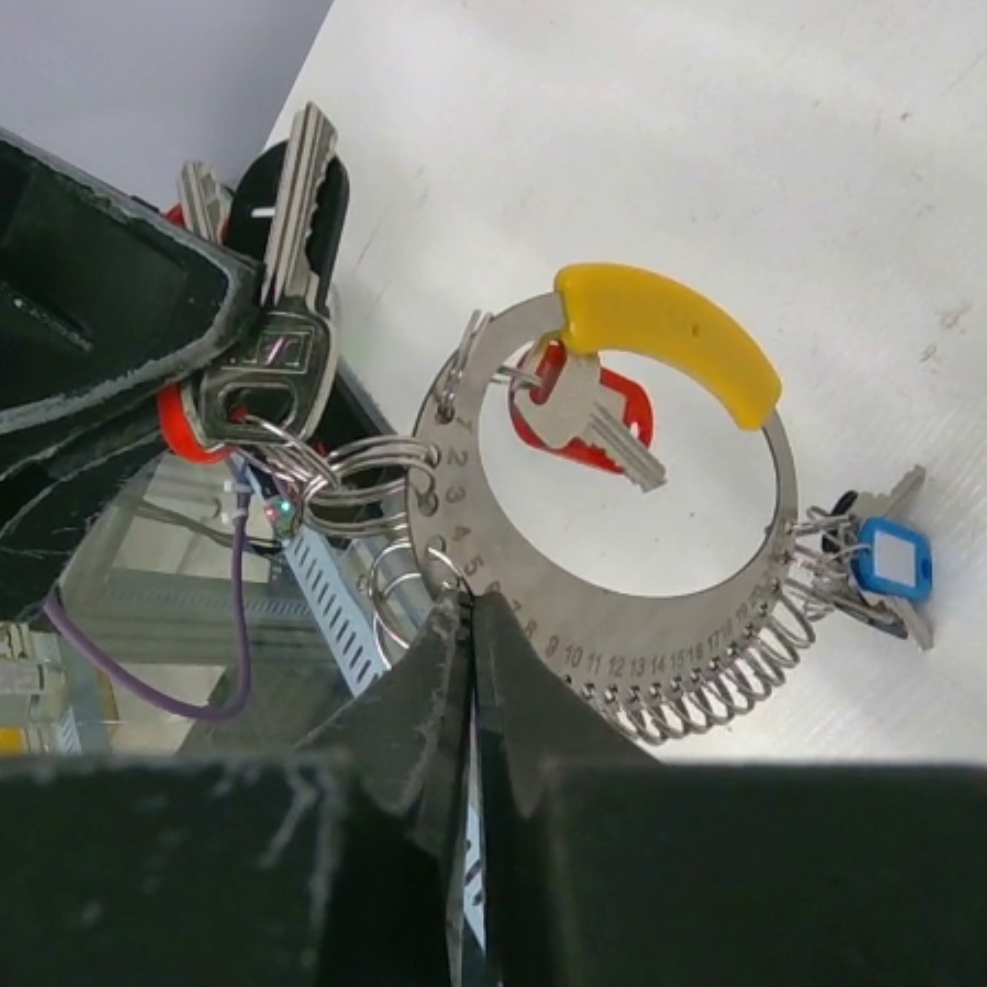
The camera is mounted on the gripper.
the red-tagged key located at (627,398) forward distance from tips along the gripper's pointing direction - 5.2 cm
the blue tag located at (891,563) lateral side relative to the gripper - Right
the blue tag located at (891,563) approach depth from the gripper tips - 7.7 cm
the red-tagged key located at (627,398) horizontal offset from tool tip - 3.2 cm right
